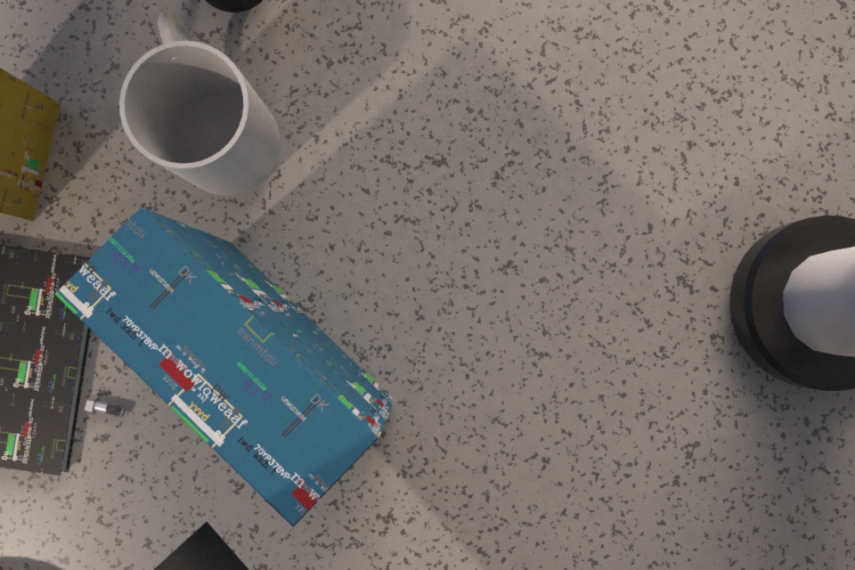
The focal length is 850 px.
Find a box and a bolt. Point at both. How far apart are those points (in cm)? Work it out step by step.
Box: pixel (231, 357), depth ≈ 41.7 cm
Bolt: pixel (102, 407), depth ≈ 60.1 cm
Gap in the image plane ≈ 14.3 cm
Depth gap = 60.1 - 41.7 = 18.4 cm
Distance = sqrt(gap in the image plane^2 + depth gap^2) = sqrt(14.3^2 + 18.4^2) = 23.3 cm
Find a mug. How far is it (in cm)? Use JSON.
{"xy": [198, 114], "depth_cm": 61.6}
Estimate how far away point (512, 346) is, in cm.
61.3
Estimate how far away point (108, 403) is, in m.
0.604
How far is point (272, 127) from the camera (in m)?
0.587
